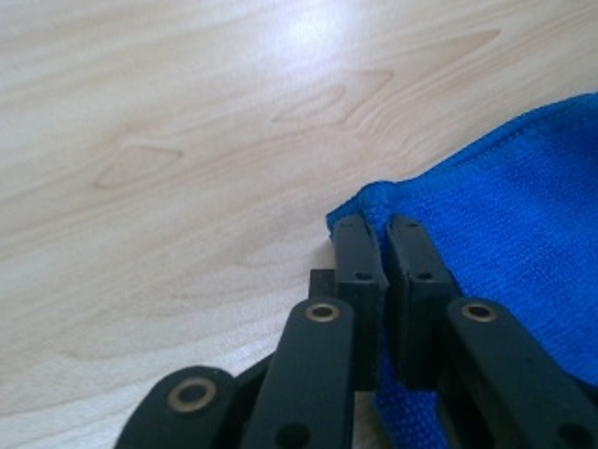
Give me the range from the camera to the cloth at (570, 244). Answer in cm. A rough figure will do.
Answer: roughly 13 cm
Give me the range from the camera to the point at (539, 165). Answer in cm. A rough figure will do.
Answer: roughly 14 cm
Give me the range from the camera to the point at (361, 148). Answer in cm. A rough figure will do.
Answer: roughly 16 cm
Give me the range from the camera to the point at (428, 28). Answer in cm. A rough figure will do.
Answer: roughly 20 cm
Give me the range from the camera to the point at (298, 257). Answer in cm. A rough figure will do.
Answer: roughly 14 cm
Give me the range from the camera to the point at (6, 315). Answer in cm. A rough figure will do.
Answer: roughly 12 cm
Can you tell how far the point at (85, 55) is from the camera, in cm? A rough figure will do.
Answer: roughly 18 cm
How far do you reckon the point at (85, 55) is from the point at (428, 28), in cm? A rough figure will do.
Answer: roughly 16 cm
